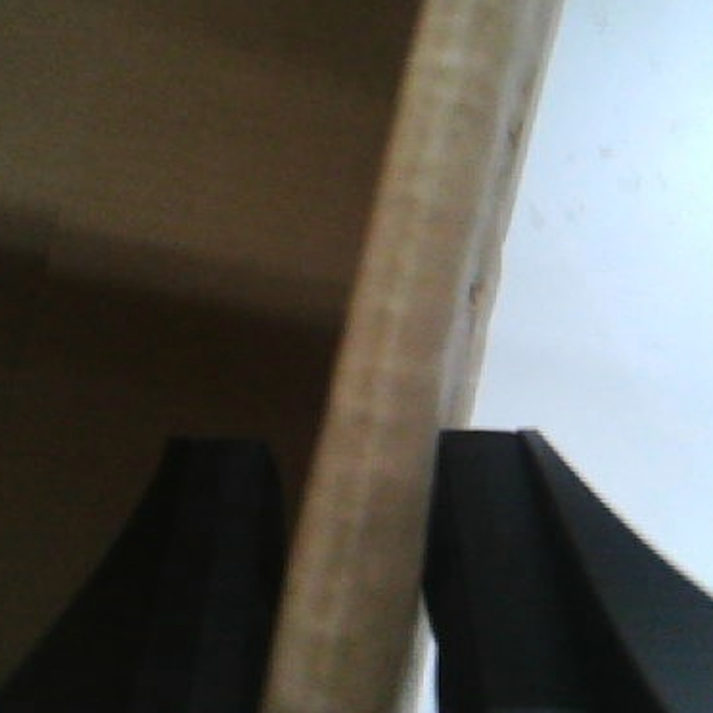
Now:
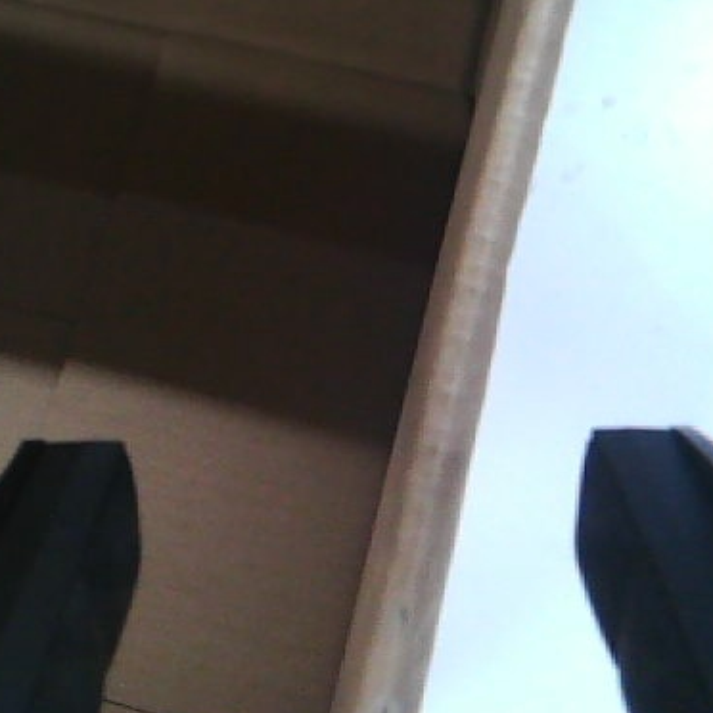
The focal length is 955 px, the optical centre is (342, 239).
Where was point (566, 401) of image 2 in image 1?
[587, 423]
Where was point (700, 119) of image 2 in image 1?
[705, 177]
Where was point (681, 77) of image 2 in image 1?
[687, 140]
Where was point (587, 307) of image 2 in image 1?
[605, 339]
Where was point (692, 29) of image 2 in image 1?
[697, 100]
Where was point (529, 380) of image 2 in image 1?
[554, 403]
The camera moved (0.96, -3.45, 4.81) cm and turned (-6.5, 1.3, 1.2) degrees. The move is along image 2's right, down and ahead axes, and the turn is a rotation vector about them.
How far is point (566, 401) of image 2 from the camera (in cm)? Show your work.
Match in image 1: (587, 423)
Lens distortion: small
With the camera's turn undone = (587, 423) rotated by (6.5, -1.3, -1.2) degrees = (563, 307)
Disparity in y = 307 - 401 = -94 px
Pixels from centre = 307 - 239 = 68 px
Depth = (focal length × move down - pixels from centre × move ahead) / disparity = (955 × (-3.45) - 68 × 4.81) / (-94) = (-3294.75 - 327.08) / (-94) = -3621.83 / (-94) = 38.5 cm
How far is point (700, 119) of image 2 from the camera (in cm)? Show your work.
Match in image 1: (705, 177)
Lens distortion: small
With the camera's turn undone = (705, 177) rotated by (6.5, -1.3, -1.2) degrees = (683, 60)
Disparity in y = 60 - 119 = -59 px
Pixels from centre = 60 - 239 = -179 px
Depth = (focal length × move down - pixels from centre × move ahead) / disparity = (955 × (-3.45) - (-179) × 4.81) / (-59) = (-3294.75 - (-860.99)) / (-59) = -2433.76 / (-59) = 41.3 cm
